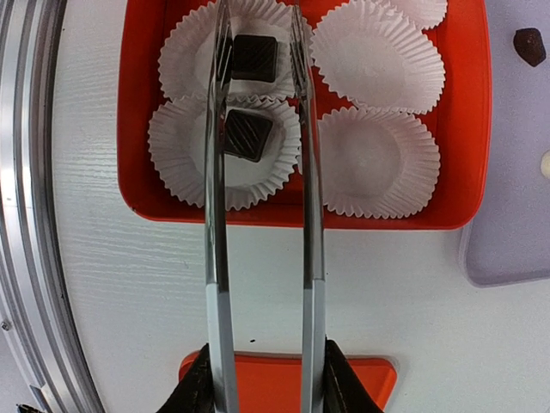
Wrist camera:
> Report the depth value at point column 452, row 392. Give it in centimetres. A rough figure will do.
~23 cm.
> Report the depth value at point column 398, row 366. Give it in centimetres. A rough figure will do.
~22 cm.
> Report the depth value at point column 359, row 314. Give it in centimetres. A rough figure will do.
~21 cm.
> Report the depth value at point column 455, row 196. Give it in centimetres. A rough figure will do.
~15 cm.
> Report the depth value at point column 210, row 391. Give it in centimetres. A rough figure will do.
~8 cm.
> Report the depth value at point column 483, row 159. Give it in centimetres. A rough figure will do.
~12 cm.
